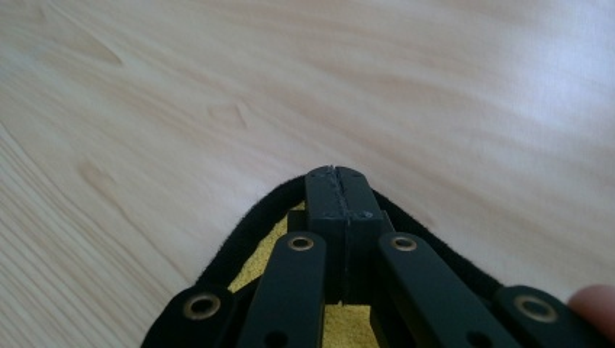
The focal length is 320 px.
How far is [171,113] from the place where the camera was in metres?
0.15

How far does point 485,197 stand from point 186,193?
0.12 m

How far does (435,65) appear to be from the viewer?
6.34 inches

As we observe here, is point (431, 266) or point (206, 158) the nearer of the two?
point (431, 266)

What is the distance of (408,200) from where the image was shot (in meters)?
0.13

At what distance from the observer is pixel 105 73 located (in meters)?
0.17

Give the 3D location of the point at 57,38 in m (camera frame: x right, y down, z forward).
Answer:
(-0.149, -0.081, 0.187)

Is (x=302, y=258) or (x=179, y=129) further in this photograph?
(x=179, y=129)

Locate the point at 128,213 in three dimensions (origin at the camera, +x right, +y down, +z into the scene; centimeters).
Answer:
(-7.5, 1.7, 13.2)

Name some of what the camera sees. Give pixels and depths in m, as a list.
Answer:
- black hem (247, 222): 0.109 m

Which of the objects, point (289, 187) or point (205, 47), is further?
point (205, 47)

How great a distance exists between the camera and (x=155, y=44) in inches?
7.09

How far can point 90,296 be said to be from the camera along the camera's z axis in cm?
11.7

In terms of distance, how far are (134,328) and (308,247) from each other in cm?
8.3

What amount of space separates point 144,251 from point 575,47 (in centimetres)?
22.7

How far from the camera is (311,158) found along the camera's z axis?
13.9 centimetres

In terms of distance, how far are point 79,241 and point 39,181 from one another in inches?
1.55

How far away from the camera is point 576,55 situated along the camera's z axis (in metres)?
0.16
